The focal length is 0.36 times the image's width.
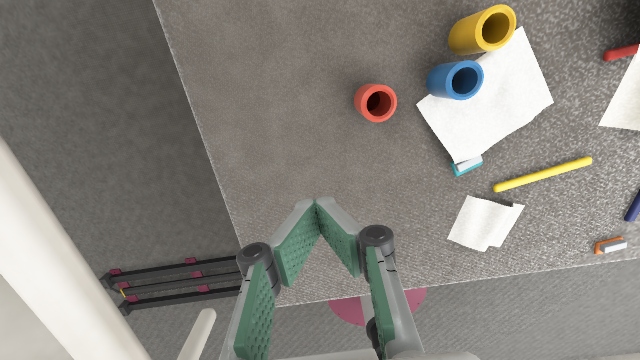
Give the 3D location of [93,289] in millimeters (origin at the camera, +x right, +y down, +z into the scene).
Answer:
(-283, 137, 307)

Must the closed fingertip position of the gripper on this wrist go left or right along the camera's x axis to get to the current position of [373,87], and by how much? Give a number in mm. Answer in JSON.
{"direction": "right", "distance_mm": 65}

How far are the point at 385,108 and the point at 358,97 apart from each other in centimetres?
3.8

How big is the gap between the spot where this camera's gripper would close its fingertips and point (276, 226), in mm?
294

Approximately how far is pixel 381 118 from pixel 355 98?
6.0 cm

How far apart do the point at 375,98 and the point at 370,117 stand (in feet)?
0.222

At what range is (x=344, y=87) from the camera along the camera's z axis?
34.8cm

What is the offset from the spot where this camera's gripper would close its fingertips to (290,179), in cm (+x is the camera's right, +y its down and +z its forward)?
(-4.7, -2.7, 24.5)

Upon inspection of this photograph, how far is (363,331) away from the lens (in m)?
1.626

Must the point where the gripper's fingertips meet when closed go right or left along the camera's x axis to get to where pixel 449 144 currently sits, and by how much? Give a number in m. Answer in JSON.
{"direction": "right", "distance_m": 0.194}

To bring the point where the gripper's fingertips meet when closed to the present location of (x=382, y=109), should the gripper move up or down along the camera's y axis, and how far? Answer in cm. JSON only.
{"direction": "up", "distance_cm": 11.9}

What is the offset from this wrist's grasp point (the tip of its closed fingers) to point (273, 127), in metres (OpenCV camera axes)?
(-0.068, -0.104, 0.212)

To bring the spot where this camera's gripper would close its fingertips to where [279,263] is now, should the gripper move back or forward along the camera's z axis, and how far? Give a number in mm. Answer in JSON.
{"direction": "back", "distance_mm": 37}

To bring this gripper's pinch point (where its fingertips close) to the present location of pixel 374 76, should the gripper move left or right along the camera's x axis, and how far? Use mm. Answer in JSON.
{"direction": "right", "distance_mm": 77}

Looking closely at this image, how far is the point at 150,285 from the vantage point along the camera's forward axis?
1.419 meters

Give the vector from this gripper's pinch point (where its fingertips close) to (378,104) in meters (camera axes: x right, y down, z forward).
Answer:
(0.086, -0.135, 0.199)

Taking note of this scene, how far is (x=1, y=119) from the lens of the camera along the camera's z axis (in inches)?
42.53

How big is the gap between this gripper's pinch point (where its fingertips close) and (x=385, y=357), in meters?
0.087

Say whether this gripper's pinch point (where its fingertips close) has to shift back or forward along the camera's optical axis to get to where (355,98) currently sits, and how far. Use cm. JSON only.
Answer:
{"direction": "forward", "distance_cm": 18.6}

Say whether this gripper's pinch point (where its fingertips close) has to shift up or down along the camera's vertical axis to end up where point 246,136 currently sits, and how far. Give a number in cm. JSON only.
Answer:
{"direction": "up", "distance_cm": 9.2}
